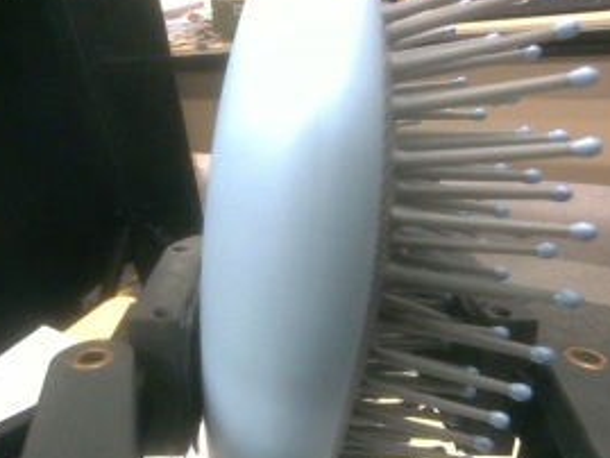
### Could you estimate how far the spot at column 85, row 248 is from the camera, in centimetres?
About 139.1 centimetres from the camera.

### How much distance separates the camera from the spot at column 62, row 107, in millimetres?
I'd say 1265 millimetres.

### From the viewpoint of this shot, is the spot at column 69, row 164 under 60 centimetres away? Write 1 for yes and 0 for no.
0

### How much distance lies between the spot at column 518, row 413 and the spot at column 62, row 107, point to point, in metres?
About 1.411 metres, straight-line.

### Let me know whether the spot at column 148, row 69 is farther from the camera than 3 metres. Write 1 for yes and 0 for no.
0

